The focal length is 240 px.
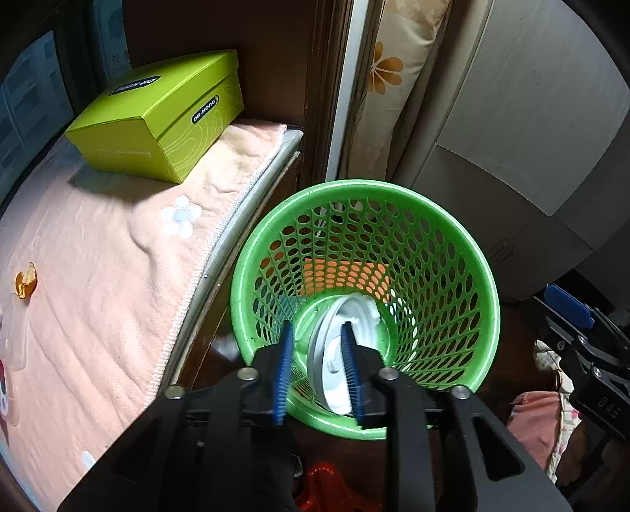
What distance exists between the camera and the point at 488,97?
26.8 centimetres

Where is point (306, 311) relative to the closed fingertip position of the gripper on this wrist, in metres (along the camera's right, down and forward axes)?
(-0.014, 0.044, 0.307)

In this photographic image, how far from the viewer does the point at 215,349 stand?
224 mm

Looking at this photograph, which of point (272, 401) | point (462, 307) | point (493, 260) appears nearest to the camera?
point (272, 401)

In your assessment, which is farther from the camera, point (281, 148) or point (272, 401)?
point (281, 148)

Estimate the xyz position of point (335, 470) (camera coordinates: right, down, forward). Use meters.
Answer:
(0.061, 0.585, 0.518)

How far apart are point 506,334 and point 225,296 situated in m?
1.077

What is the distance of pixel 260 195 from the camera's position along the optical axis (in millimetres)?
212

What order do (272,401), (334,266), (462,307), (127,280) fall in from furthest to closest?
(334,266), (462,307), (127,280), (272,401)

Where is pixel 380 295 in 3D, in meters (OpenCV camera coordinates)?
(0.121, 0.050, 0.429)

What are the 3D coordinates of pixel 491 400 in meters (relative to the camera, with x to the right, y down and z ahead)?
(0.670, 0.500, 0.629)

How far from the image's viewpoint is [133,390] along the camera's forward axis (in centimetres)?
11.4

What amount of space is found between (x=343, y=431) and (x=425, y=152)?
1.777ft

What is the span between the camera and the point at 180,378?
161mm

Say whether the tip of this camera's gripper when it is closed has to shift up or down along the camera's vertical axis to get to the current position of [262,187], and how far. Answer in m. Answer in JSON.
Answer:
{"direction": "up", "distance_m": 0.109}

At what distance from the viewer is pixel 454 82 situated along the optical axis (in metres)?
0.302

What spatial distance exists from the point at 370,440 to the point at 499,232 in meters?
0.636

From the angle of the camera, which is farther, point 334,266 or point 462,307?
point 334,266

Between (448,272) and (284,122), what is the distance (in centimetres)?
27.6

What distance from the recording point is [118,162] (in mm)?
187

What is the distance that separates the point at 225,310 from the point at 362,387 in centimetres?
17.5

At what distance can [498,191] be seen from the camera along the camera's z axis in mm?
423

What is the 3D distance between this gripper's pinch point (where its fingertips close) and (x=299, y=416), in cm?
8.0

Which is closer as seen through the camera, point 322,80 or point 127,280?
point 127,280

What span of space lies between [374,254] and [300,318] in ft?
0.574

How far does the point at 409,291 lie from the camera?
370 millimetres

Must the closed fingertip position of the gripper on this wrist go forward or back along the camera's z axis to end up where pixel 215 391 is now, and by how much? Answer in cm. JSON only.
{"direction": "back", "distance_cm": 6.2}
